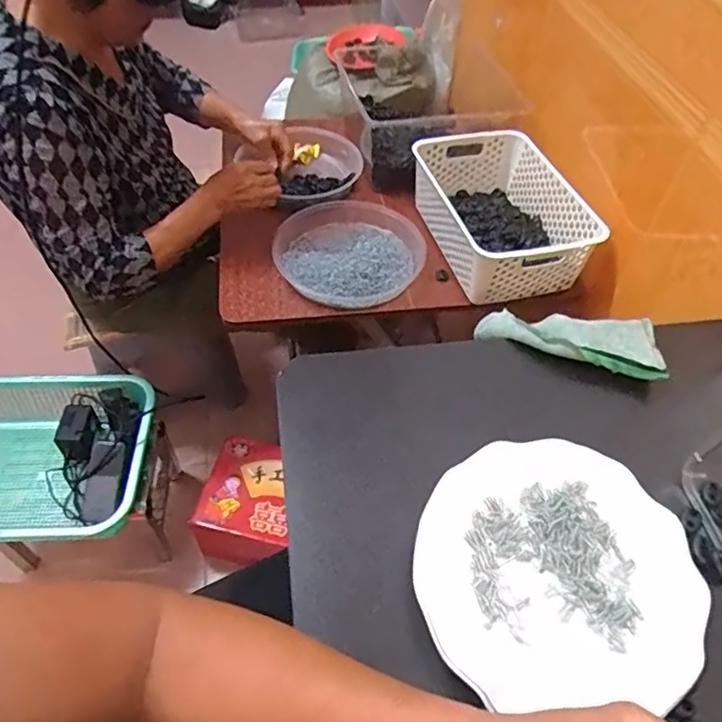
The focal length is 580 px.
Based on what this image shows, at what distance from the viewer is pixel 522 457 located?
436mm

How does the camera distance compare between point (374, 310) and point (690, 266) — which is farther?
point (374, 310)

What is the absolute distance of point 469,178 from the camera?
3.536 ft

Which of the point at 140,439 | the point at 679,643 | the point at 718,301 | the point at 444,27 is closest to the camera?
the point at 679,643

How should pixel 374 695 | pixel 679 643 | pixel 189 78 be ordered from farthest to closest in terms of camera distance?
pixel 189 78 > pixel 679 643 > pixel 374 695

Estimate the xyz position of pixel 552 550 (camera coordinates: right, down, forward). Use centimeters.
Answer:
(13.5, 13.3, 40.6)

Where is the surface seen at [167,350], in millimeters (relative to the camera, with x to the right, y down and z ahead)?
(-411, -22, 1226)

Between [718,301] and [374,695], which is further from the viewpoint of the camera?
[718,301]

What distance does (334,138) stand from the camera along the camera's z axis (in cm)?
118.6

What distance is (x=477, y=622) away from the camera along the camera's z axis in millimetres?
375

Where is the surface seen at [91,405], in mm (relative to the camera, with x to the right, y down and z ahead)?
(-512, 85, 1098)

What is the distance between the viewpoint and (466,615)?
376mm

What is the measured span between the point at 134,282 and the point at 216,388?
501mm

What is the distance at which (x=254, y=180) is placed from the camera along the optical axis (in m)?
0.910

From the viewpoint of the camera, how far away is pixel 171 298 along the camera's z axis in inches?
43.72

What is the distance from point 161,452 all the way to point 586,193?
965mm

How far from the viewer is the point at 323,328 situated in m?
0.901

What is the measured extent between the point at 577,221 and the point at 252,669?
814 millimetres

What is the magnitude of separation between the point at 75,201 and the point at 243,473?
0.583 metres

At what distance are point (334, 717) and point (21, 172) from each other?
80.6 cm

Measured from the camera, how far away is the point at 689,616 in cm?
37.2

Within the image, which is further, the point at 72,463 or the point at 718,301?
the point at 72,463

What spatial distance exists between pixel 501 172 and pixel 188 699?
100.0cm
